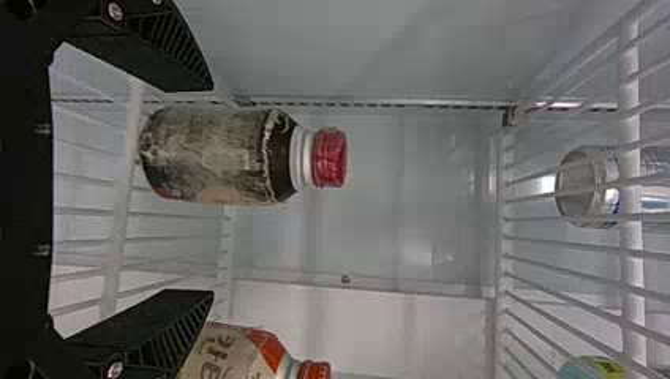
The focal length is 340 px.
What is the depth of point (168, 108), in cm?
22.5
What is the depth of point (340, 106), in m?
0.360
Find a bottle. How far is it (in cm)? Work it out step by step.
Location: (225, 155)
Edge pixels: (139, 152), (346, 160)
Apparent size = √((346 - 139)² + (160 - 152)²) = 207 px
Physical size ≈ 12.9 cm
Depth = focal length × physical size / apparent size = 340 × 12.9 / 207 = 21.2 cm
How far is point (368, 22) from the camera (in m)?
0.211
